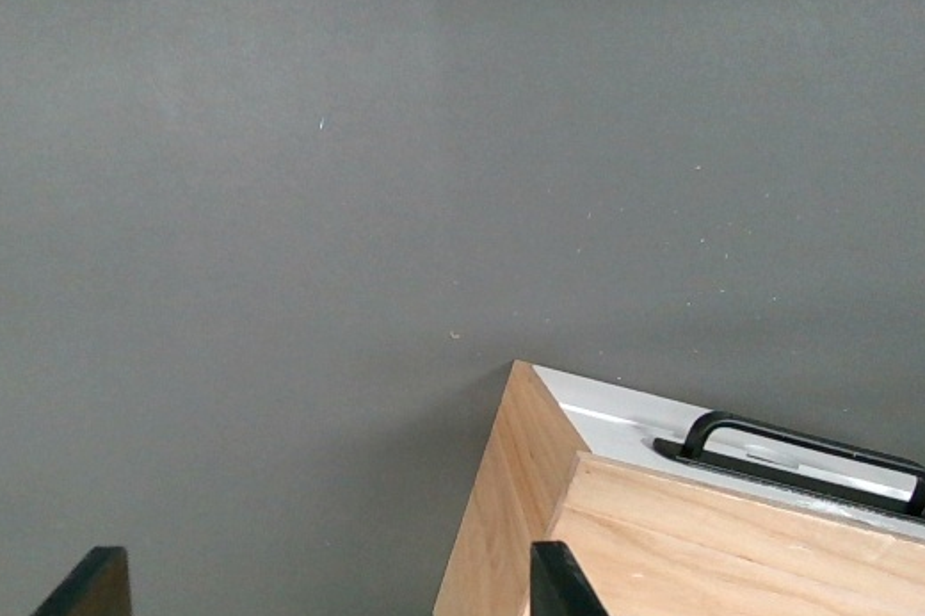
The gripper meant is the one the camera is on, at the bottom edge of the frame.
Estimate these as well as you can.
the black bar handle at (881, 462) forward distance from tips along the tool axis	268 mm.
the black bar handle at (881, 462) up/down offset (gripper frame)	Down: 46 mm.
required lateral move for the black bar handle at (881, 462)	Right.
